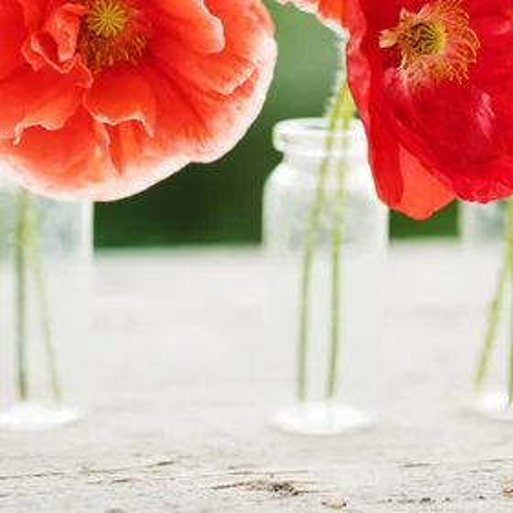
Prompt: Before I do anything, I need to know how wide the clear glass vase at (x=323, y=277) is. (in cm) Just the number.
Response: 2.7

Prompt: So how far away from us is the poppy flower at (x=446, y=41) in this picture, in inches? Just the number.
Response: 22.0

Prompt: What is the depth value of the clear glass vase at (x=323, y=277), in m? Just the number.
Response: 0.619

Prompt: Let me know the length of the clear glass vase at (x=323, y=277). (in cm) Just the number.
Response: 7.5

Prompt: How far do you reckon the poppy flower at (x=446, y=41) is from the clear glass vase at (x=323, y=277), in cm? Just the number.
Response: 8.9

